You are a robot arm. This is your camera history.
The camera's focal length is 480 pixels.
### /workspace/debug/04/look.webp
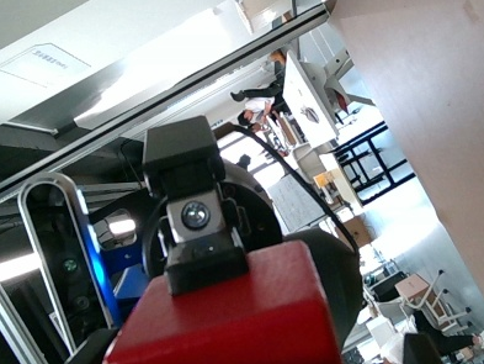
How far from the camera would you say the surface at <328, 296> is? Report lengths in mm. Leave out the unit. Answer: 277
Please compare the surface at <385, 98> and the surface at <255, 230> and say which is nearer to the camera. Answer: surface at <255, 230>
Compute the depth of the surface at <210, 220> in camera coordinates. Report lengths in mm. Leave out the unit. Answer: 164
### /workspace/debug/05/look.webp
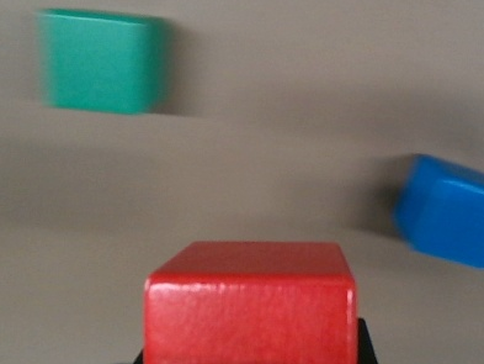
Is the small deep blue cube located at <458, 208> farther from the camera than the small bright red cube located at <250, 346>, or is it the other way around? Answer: small deep blue cube
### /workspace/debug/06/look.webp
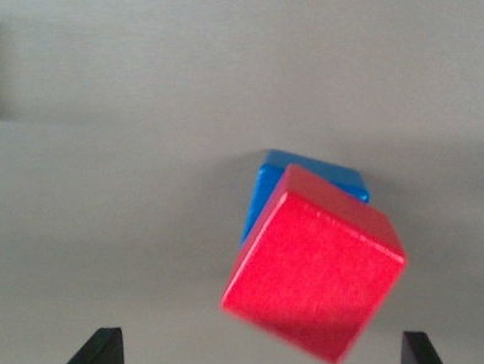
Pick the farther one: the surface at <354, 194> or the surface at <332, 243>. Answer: surface at <354, 194>
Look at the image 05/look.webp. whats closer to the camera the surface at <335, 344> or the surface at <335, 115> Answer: surface at <335, 344>
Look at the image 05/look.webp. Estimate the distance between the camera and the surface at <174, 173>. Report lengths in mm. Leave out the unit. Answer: 321
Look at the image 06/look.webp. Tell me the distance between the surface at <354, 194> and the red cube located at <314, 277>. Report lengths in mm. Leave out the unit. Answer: 61
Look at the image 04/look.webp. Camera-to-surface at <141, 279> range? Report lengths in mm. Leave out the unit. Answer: 257
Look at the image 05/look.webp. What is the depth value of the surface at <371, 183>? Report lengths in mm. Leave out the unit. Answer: 312
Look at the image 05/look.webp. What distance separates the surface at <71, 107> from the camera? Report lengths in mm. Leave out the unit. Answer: 261
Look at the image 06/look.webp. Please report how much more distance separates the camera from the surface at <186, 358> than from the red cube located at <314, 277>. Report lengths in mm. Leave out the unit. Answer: 127
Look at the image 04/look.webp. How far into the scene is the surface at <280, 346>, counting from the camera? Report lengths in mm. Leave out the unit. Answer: 120
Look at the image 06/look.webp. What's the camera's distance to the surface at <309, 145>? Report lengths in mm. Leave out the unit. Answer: 251
